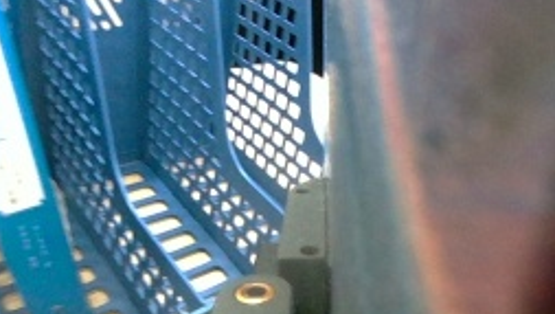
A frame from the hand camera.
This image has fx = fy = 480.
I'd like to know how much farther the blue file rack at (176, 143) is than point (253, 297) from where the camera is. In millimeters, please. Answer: 339
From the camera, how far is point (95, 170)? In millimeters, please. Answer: 336
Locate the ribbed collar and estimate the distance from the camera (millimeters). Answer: No ribbed collar visible.
